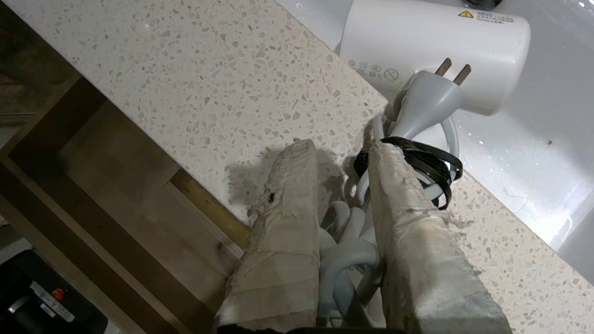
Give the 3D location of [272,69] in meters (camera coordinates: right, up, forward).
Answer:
(-0.016, 0.067, 0.252)

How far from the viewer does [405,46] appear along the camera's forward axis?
0.241 meters

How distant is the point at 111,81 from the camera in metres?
0.254

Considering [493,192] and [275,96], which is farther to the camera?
[493,192]

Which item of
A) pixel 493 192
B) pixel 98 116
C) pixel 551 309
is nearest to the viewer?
pixel 551 309

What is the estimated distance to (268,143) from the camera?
0.812 feet

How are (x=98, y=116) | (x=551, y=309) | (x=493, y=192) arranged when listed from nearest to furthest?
(x=551, y=309), (x=493, y=192), (x=98, y=116)

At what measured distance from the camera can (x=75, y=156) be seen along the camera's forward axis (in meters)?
0.831

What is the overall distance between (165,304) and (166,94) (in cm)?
60.3

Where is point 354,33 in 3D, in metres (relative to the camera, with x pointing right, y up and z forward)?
(0.039, 0.092, 0.251)

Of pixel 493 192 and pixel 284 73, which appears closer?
pixel 284 73

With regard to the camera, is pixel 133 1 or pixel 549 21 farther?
pixel 549 21

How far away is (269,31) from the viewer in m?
0.254

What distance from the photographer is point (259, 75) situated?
0.827ft

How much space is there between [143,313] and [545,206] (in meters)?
0.665

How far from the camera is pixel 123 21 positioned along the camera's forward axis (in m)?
0.257

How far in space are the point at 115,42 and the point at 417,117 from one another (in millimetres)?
208

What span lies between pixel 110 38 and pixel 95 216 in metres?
0.653

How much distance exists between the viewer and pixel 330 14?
407 millimetres

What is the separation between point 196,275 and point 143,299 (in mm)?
126

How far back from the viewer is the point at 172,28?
0.256 metres

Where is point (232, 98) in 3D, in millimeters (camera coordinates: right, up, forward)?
(-44, 47, 251)
